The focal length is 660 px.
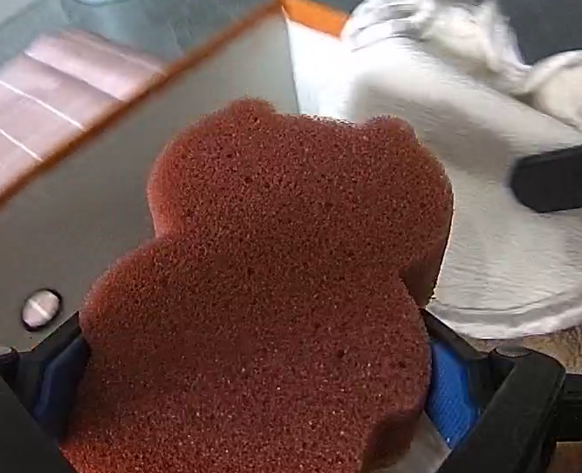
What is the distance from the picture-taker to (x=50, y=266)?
0.899 ft

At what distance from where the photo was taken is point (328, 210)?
138mm

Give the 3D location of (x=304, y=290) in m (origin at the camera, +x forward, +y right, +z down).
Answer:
(0.125, 0.003, 0.010)

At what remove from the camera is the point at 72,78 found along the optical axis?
466mm

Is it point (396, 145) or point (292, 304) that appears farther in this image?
point (396, 145)

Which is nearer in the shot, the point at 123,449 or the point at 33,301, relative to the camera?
the point at 123,449

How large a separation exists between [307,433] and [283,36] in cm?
24.3

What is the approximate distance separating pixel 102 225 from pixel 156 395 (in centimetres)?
19.0

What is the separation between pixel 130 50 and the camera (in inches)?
19.07

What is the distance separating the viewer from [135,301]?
0.400 feet

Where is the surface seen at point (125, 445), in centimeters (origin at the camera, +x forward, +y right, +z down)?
(10.5, -2.8, 3.6)

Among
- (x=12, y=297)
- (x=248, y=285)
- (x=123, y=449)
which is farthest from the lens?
(x=12, y=297)

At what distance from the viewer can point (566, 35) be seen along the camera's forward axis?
1102 mm

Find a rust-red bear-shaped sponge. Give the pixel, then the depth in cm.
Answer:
[266,310], 12.2 cm

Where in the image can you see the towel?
[503, 213]

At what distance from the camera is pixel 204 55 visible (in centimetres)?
28.3

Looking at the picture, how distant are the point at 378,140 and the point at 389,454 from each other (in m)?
0.072

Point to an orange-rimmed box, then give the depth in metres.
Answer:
(117, 125), 0.266 metres

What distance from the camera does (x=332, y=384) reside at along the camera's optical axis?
0.371 ft

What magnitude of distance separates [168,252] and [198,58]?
174 millimetres
